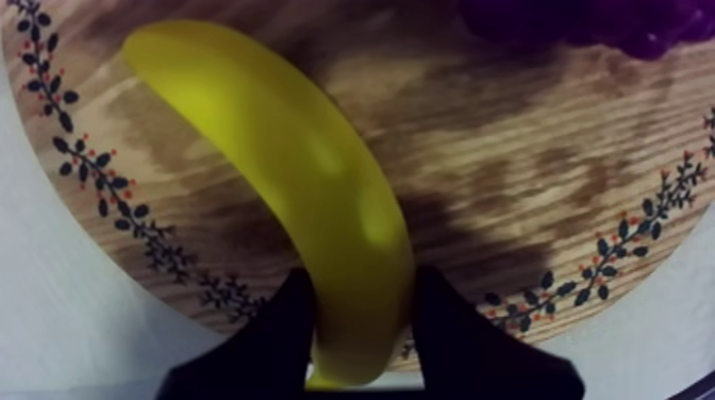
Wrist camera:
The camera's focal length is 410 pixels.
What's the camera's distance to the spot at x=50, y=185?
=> 6 in
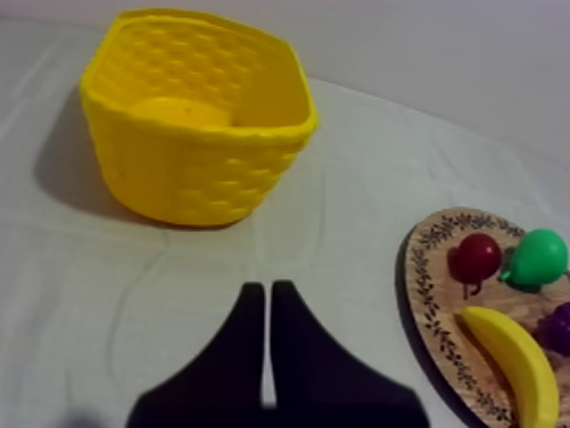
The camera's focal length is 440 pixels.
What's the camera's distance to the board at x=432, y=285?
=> 16 in
